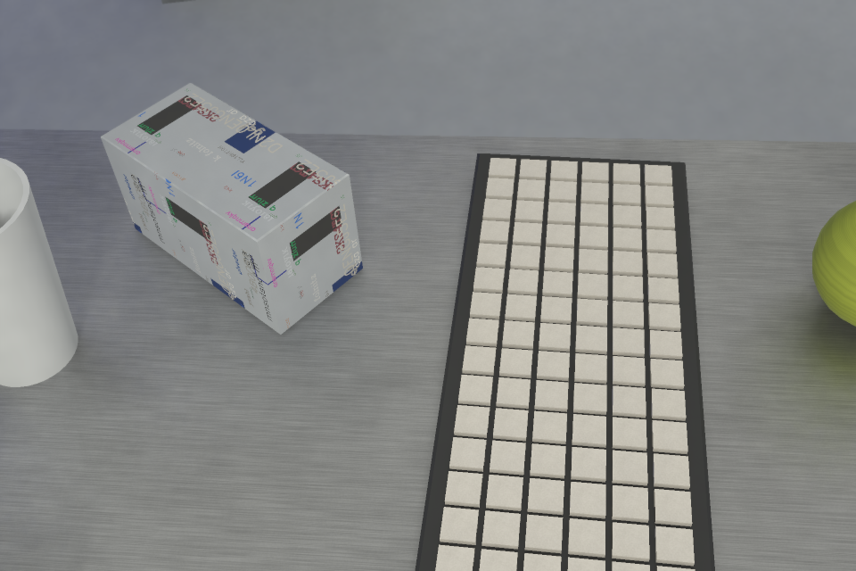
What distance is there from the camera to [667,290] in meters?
0.52

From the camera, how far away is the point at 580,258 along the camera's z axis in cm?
54.3

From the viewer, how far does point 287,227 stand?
497 mm

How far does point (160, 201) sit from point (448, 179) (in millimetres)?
182

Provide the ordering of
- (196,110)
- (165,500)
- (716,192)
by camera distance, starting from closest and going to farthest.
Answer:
(165,500) < (196,110) < (716,192)

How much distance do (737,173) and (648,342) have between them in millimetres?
166

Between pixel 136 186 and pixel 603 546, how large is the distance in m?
0.33

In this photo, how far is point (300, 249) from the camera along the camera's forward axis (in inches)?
20.24

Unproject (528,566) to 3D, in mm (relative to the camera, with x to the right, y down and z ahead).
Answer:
(44, 122, 419)

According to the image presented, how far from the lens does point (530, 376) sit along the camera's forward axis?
49.0 centimetres

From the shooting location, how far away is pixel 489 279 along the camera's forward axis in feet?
1.76

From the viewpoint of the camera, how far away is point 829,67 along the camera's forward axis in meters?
2.03

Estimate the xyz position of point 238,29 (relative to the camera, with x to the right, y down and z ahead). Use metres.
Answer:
(-0.441, -0.595, 2.247)

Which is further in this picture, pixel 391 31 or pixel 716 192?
pixel 391 31

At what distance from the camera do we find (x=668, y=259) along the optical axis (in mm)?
539

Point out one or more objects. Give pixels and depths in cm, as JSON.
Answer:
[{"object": "box", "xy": [237, 203], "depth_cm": 50.3}]

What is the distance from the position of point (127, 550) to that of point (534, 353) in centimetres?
22.1
